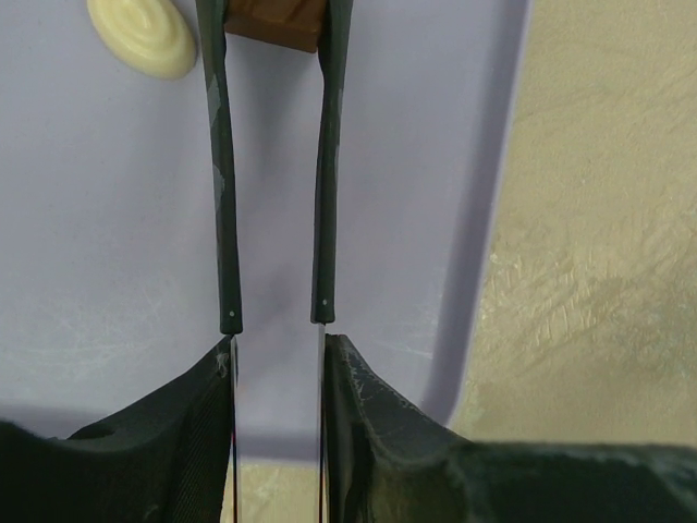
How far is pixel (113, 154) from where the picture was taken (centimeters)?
16.1 cm
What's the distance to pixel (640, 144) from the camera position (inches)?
8.3 in
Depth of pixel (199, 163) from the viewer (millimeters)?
168 mm
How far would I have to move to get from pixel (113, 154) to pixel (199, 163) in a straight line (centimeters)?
3.0 cm
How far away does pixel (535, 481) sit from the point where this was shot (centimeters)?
3.4 cm
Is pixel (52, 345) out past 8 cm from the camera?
yep
